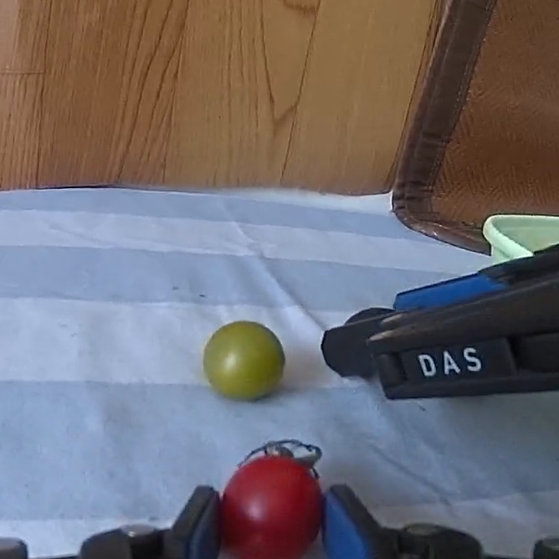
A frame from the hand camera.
[request] Grasp planning: width of the round green fruit located at (244, 357)? No need to be exact.
[reply] 3 cm
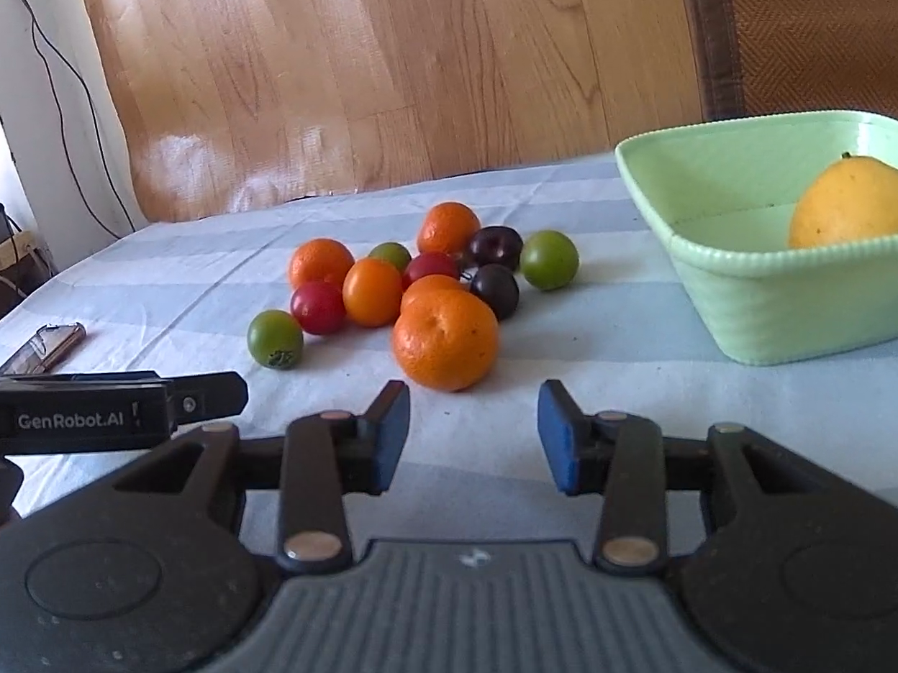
[request] Grasp planning: width of the green fruit located at (549, 260)? No need to be exact.
[reply] 3 cm
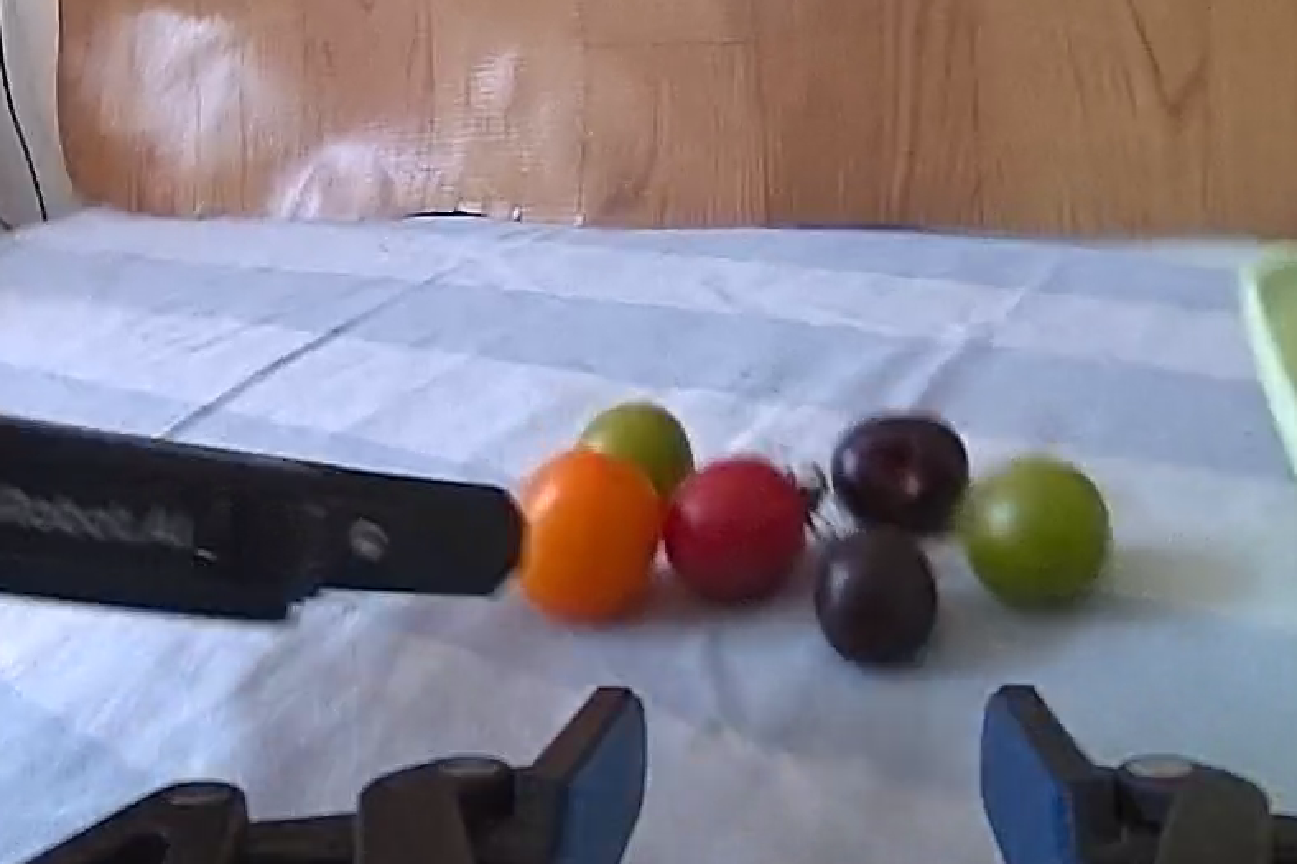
[request] Grasp planning: width of the small dark round fruit located at (878, 589)? No need to be exact.
[reply] 2 cm
